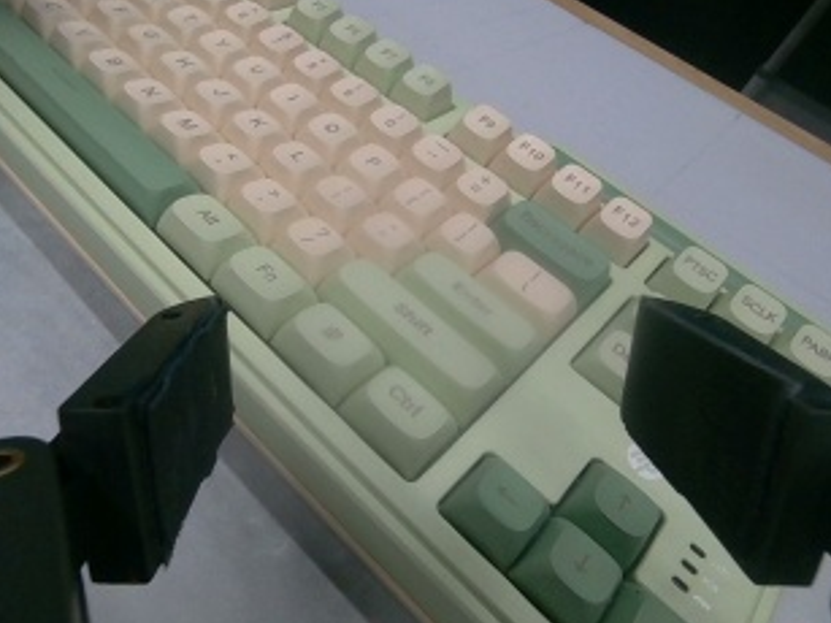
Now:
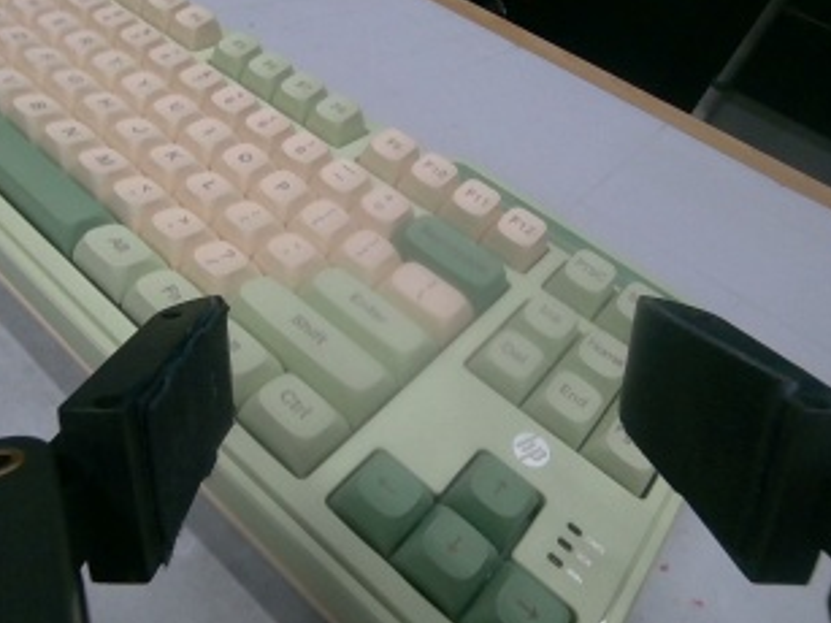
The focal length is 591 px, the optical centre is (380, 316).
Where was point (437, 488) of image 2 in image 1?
[552, 499]
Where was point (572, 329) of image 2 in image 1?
hidden
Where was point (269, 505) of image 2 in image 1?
[378, 509]
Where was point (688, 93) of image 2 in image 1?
[738, 78]
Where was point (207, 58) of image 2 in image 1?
[284, 19]
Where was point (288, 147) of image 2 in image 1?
[376, 119]
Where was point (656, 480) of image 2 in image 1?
hidden
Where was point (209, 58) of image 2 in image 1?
[286, 19]
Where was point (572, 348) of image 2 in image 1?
hidden
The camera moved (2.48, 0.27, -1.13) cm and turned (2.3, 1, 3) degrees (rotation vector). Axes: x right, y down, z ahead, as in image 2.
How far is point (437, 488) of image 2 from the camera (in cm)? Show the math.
In image 1: (552, 499)
Lens distortion: small
Without the rotation = (552, 499) rotated by (-2.3, -1, -3) degrees = (553, 515)
Shift in x = 553 - 437 = 116 px
Pixels from centre = 553 - 380 = 173 px
Depth = (focal length * move right - pixels from centre * move ahead) / shift = (591 * 2.48 - 173 * (-1.13)) / 116 = (1465.68 - (-195.49)) / 116 = 1661.17 / 116 = 14.3 cm
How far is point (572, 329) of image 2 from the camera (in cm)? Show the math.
In image 1: hidden, so can't triangulate
Depth by eye: about 17.5 cm
